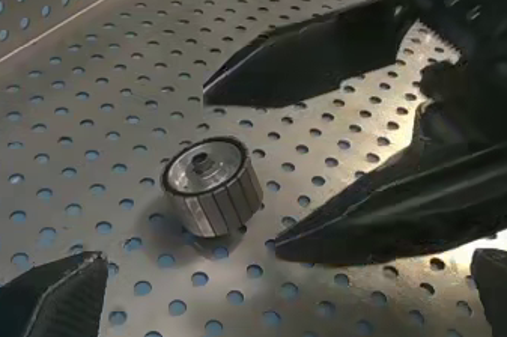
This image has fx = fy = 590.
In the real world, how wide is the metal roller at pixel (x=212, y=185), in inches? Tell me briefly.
roughly 1.3in

